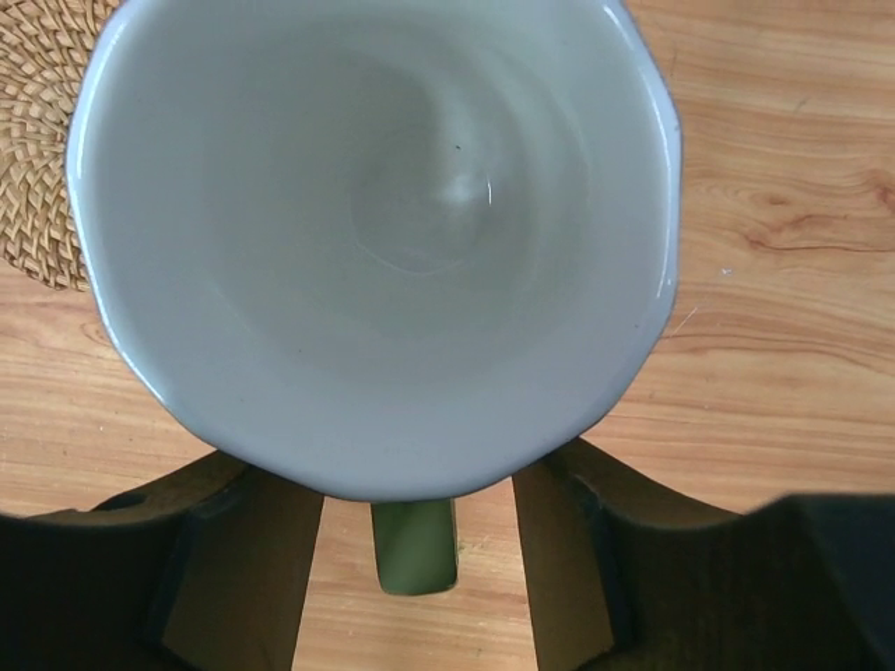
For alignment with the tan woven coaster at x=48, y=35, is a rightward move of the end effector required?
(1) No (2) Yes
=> 1
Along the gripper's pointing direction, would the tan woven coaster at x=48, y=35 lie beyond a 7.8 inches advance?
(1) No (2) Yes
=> 1
